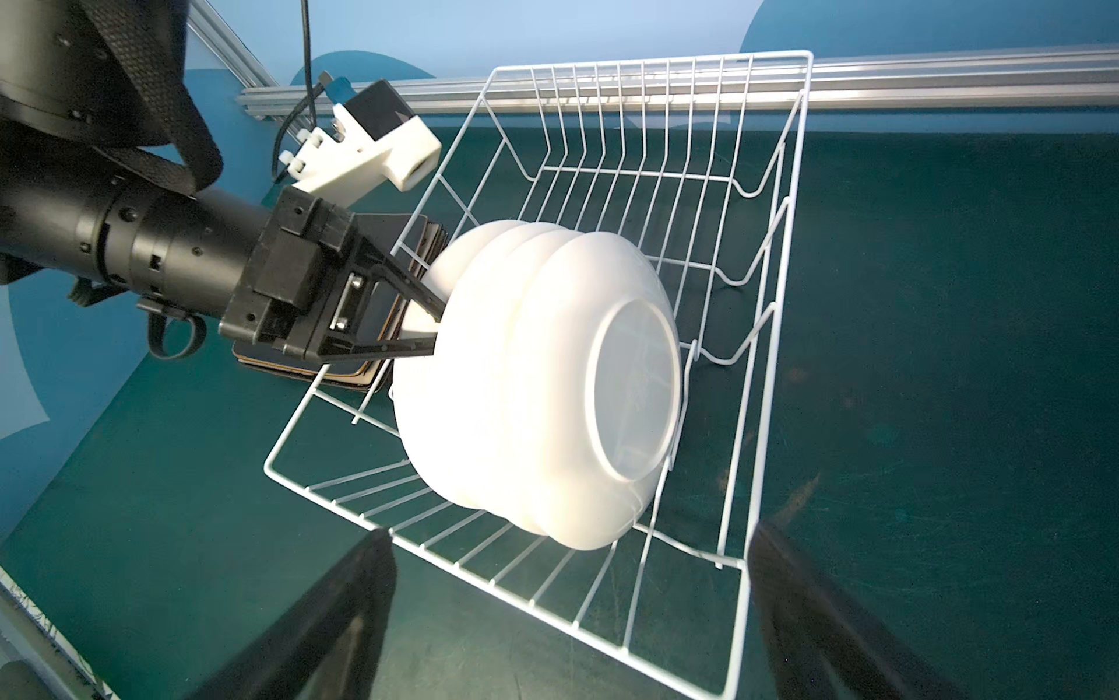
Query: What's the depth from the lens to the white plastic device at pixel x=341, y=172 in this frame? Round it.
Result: 21 cm
